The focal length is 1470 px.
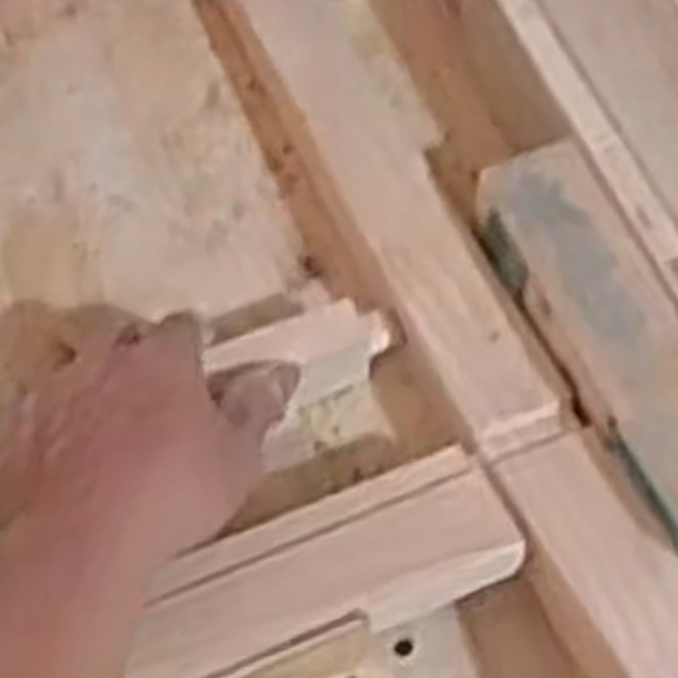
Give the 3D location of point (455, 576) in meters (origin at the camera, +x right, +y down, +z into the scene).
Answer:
(0.048, 0.098, 0.614)

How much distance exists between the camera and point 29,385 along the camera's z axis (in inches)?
24.44

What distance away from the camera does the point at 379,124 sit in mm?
733

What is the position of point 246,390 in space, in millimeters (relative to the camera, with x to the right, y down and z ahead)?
(-39, 21, 624)

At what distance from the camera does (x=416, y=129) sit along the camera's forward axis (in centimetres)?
75.5

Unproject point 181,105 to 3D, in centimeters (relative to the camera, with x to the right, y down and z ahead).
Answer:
(-8.4, -12.5, 77.7)

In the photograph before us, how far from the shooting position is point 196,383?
60.4 centimetres

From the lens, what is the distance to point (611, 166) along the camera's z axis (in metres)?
0.667

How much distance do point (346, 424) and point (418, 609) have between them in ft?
0.380

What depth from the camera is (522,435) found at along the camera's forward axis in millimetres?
635

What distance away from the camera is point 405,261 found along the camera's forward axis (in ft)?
2.230

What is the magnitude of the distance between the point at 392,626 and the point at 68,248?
10.22 inches

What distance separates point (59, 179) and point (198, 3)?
0.138 m

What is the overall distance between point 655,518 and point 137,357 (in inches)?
8.81

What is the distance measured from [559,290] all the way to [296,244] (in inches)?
6.18

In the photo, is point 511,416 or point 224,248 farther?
point 224,248

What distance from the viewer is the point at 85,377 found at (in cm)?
62.0

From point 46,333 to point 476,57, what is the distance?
27.0cm

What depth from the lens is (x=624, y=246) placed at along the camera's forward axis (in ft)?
2.148
